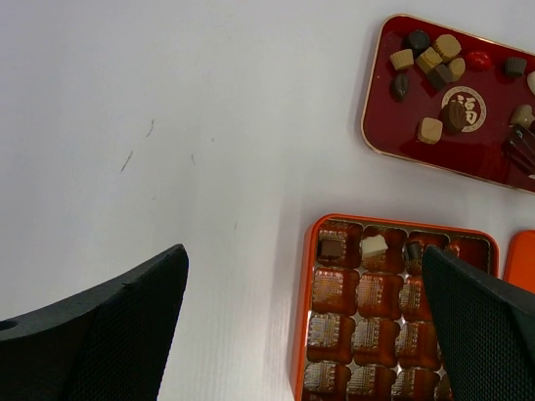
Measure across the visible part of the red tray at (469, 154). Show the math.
Physical size ≈ 15.9 cm
Edge pixels: (450, 169), (484, 39)
Apparent size = √((484 − 450)² + (169 − 39)²) = 134 px
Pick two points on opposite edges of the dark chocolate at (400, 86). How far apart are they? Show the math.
Physical size ≈ 3.1 cm
Edge pixels: (400, 73), (400, 101)
Apparent size = 101 − 73 = 28 px
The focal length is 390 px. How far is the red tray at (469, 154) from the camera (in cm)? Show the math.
Distance from the camera = focal length × physical size / apparent size = 390 × 15.9 / 134 = 46.3 cm
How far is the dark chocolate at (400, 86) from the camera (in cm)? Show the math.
Distance from the camera = focal length × physical size / apparent size = 390 × 3.1 / 28 = 43.2 cm
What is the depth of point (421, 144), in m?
0.427
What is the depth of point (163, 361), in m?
0.126
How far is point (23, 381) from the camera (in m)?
0.065
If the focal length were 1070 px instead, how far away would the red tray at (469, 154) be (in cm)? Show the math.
Distance from the camera = focal length × physical size / apparent size = 1070 × 15.9 / 134 = 127.0 cm
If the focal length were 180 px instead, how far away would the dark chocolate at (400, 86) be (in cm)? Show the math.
Distance from the camera = focal length × physical size / apparent size = 180 × 3.1 / 28 = 19.9 cm
